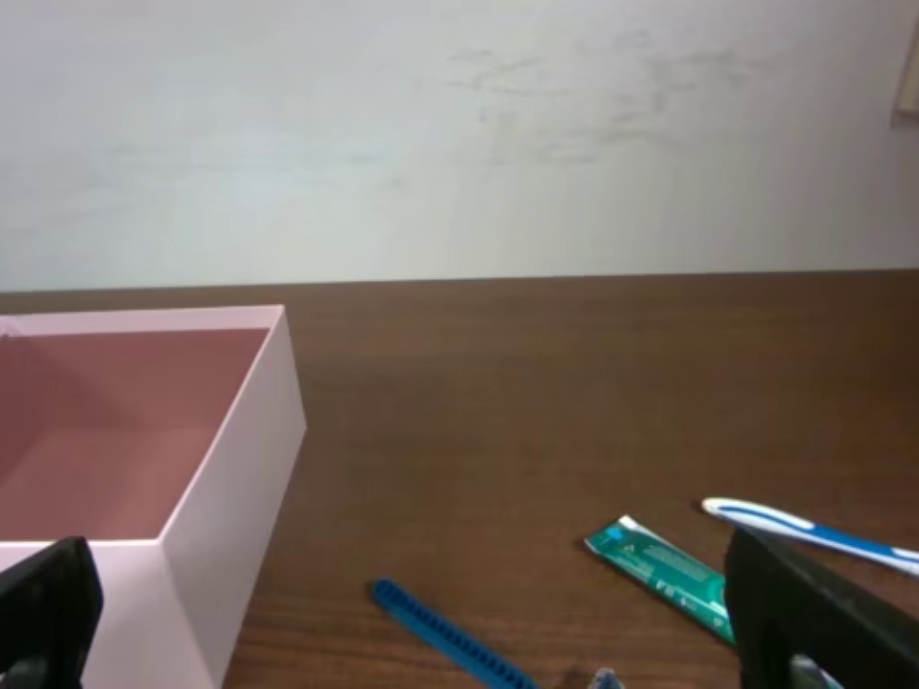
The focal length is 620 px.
Going straight to the toothbrush at (851, 546) from the blue razor at (447, 634), does the wrist move toward the image's right or left side?
A: right
B: left
A
Split the photo with one vertical cut so the blue razor at (447, 634) and the toothpaste tube at (659, 567) land in different parts: is the toothpaste tube at (659, 567) in the left or right part?
A: left
B: right
B
If I slice the image with a vertical cut through the gripper, which piece, left or right, would contain the toothpaste tube at (659, 567)?
A: left
B: right
B
If the toothbrush at (851, 546) were pushed sideways toward the image's nearest edge, would it go right or left?
A: right
B: left
A
